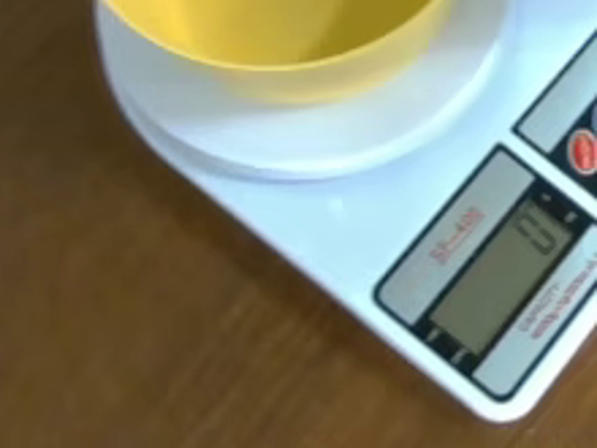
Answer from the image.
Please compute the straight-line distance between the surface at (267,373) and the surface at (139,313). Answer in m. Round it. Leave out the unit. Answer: 0.05
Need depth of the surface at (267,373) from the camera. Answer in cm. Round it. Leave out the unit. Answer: 31
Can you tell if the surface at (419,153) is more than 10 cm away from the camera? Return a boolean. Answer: true
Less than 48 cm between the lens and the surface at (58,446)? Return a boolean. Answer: true
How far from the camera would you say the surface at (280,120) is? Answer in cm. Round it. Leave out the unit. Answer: 29
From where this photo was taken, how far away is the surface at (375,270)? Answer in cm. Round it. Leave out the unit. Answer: 29
